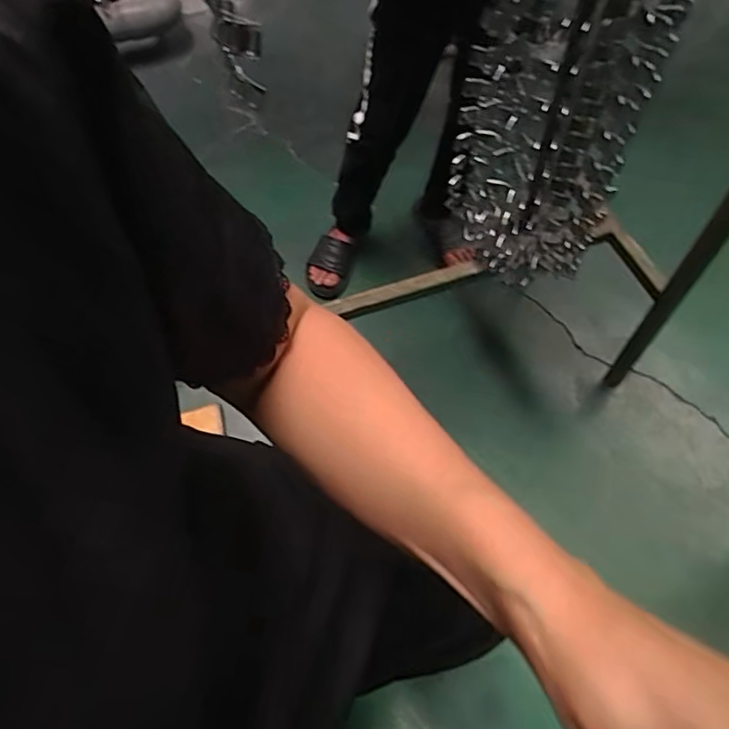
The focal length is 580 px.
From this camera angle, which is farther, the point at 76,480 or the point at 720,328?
the point at 720,328

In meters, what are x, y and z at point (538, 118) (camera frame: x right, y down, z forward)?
(0.228, -0.322, 0.707)

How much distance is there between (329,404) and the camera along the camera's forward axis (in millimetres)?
282

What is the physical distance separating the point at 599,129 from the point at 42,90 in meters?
0.756

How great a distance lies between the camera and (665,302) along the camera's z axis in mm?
1051

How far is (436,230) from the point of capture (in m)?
1.429

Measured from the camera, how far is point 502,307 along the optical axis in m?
1.375

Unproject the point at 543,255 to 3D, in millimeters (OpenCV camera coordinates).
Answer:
(304, -186, 940)

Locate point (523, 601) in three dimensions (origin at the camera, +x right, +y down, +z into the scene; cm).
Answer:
(5.3, 7.7, 19.8)

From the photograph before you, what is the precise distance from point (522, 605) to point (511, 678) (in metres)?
1.029

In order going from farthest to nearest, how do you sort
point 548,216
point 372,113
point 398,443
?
point 372,113
point 548,216
point 398,443

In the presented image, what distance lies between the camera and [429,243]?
55.19 inches

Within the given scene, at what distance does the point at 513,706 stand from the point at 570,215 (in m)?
0.844

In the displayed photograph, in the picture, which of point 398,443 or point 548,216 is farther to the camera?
point 548,216

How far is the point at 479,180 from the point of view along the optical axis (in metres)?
0.901

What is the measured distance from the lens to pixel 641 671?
17.0 cm

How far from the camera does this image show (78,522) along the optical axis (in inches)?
8.05

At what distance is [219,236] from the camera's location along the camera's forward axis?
23.0 centimetres

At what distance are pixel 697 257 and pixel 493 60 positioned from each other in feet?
1.637

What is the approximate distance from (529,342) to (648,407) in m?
0.295

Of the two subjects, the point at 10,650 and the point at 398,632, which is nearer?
the point at 10,650

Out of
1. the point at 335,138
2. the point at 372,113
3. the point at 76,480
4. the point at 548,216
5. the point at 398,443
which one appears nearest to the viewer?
the point at 76,480

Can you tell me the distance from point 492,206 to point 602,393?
61.5 cm
